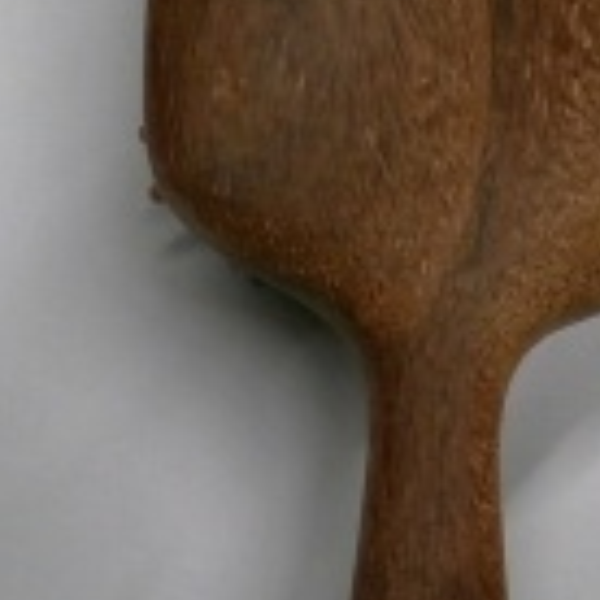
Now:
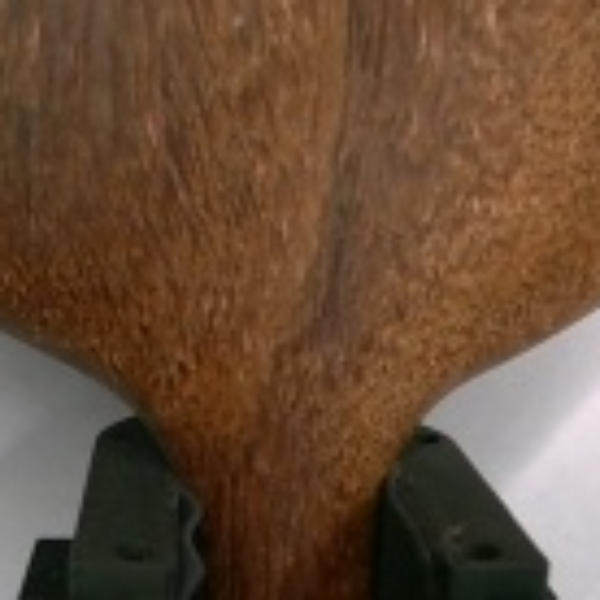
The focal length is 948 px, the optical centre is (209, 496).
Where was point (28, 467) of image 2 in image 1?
[236, 416]
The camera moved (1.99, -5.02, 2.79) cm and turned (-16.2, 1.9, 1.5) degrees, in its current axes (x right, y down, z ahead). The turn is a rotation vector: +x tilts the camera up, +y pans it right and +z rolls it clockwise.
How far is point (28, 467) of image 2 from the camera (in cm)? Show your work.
Same point in image 1: (236, 416)
Lens distortion: small
With the camera's turn undone = (236, 416) rotated by (16.2, -1.9, -1.5) degrees = (199, 131)
Parallax in y = 131 − 467 = -336 px
Pixels from centre = 131 − 496 = -365 px
Depth = (focal length × move down − pixels from centre × move ahead) ÷ parallax = (948 × (-5.02) − (-365) × 2.79) ÷ (-336) = (-4758.96 − (-1018.35)) ÷ (-336) = -3740.61 ÷ (-336) = 11.1 cm
